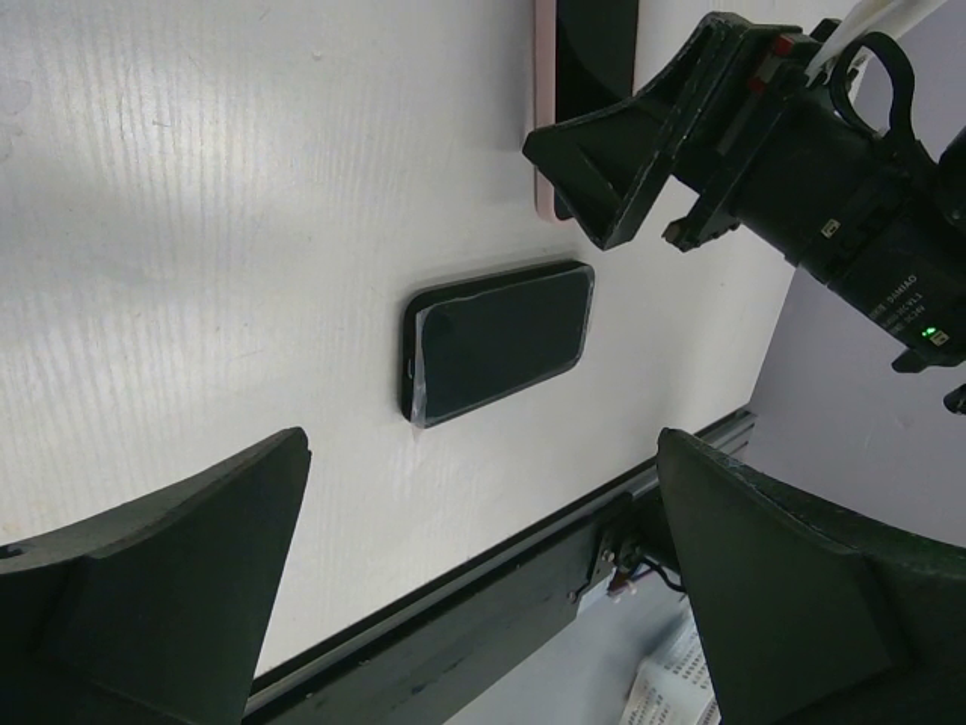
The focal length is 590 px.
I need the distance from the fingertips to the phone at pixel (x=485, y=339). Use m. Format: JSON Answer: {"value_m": 0.183}
